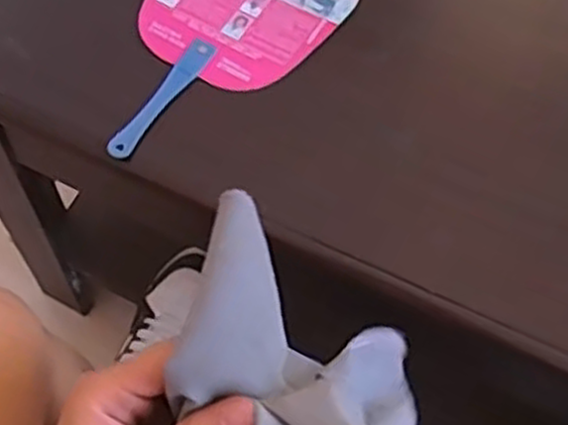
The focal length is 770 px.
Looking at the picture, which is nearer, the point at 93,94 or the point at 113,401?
the point at 113,401

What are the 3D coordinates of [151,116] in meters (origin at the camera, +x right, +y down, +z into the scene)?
(-0.106, -0.076, 0.616)

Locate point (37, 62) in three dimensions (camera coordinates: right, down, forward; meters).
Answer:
(-0.263, -0.159, 0.818)

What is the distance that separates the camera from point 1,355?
1.301 ft

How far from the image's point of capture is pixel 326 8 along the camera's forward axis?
687mm

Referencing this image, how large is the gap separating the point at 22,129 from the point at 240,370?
0.579 meters

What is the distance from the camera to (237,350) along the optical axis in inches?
11.74

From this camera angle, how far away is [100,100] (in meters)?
0.938

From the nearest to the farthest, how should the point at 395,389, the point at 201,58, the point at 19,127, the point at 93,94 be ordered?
the point at 395,389
the point at 201,58
the point at 19,127
the point at 93,94

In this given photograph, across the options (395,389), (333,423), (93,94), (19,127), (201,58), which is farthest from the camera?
(93,94)

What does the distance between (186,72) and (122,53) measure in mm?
332

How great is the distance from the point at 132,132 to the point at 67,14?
1.003 feet

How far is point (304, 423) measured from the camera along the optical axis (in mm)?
281

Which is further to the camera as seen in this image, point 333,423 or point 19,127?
point 19,127

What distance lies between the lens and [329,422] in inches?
11.06

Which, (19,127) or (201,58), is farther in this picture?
(19,127)

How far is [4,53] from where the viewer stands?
73.9cm

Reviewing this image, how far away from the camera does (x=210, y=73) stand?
64.4 cm

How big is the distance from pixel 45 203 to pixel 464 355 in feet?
1.705

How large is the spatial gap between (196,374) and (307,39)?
43.2cm

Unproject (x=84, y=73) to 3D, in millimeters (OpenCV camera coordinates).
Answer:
(-232, -161, 897)

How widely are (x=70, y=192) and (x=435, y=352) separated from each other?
0.485 metres

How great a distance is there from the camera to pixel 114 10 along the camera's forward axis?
0.902 m
